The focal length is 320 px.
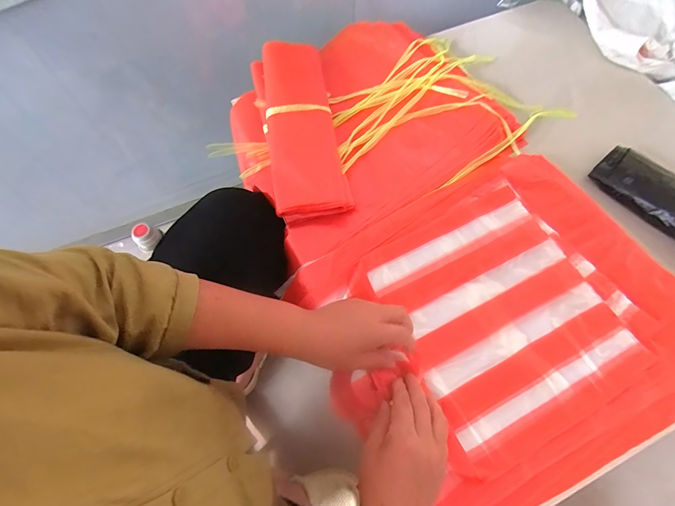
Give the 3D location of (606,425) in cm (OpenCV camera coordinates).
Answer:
(33.3, 21.4, 39.8)

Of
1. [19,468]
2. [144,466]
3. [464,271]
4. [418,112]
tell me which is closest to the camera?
[19,468]

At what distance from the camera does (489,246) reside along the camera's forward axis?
47.6 cm

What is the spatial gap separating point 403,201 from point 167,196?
3.324 ft

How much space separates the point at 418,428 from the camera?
0.341 meters

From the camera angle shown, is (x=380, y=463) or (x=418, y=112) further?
(x=418, y=112)

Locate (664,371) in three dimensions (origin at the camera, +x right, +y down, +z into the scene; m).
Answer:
(0.417, 0.151, 0.410)

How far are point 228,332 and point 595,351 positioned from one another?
0.457m

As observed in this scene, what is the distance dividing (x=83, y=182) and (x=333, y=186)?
1051 millimetres

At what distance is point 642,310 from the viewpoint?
432 mm

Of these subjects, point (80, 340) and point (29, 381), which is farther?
point (80, 340)

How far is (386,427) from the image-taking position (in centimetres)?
34.7

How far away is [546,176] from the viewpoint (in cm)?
52.9

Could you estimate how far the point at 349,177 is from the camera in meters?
0.545

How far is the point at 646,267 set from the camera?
453mm

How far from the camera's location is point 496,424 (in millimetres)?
394

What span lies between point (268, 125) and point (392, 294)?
362 millimetres

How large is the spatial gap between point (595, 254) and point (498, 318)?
0.180 meters

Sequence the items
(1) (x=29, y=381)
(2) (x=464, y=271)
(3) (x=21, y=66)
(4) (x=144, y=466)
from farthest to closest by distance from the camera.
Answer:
(3) (x=21, y=66), (2) (x=464, y=271), (4) (x=144, y=466), (1) (x=29, y=381)

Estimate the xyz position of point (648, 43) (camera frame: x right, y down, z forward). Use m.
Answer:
(0.582, -0.392, 0.601)

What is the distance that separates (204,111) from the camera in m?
0.924

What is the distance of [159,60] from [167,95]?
5.60 inches

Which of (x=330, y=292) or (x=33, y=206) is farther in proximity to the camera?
(x=33, y=206)
